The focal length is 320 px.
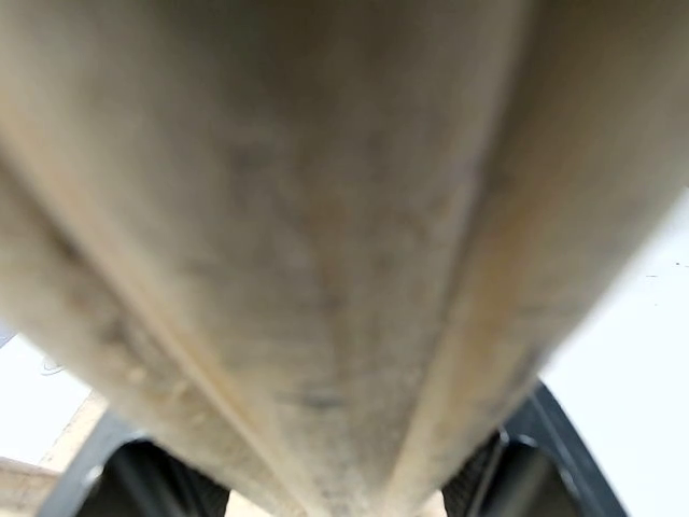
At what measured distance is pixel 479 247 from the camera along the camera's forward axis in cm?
3.9

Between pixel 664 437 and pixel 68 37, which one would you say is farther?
pixel 664 437

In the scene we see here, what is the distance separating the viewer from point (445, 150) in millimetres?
35

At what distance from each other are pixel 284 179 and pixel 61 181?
26 mm

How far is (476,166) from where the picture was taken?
35 millimetres

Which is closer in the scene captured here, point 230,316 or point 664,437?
point 230,316

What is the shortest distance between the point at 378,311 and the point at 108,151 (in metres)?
0.036

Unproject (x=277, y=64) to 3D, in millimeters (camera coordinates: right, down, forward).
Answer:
(-6, -21, 32)

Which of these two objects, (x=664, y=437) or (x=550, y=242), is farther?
(x=664, y=437)

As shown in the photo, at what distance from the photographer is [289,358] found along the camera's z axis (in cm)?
4.6

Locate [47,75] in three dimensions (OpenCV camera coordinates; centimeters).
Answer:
(-3.1, -2.1, 3.3)

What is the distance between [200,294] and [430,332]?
0.030 meters

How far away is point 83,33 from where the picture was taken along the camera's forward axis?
0.104 feet

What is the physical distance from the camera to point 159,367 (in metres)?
0.048

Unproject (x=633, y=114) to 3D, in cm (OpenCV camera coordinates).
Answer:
(2.9, -1.6, 3.3)

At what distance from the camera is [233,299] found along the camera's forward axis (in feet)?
0.138

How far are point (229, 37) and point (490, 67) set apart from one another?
0.025 meters

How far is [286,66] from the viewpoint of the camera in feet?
0.105

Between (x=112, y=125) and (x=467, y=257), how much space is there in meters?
0.042

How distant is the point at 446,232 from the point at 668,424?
153 millimetres

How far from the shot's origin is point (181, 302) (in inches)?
1.68
